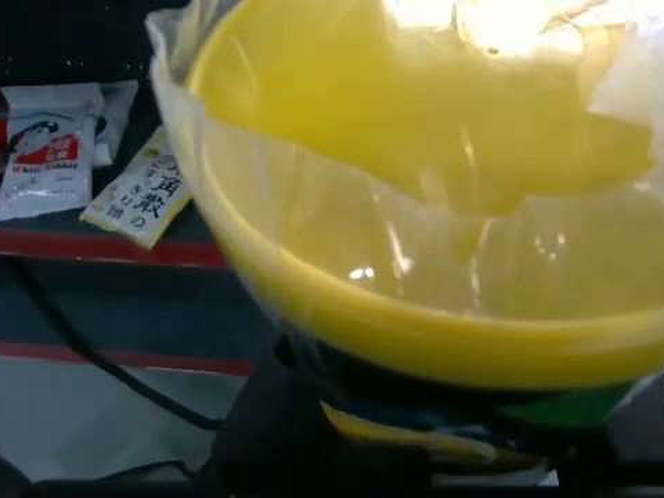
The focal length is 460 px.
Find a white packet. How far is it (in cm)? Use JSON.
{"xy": [54, 111], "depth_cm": 70.2}
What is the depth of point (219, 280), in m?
1.04
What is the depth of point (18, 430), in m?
0.97
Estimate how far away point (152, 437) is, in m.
0.96
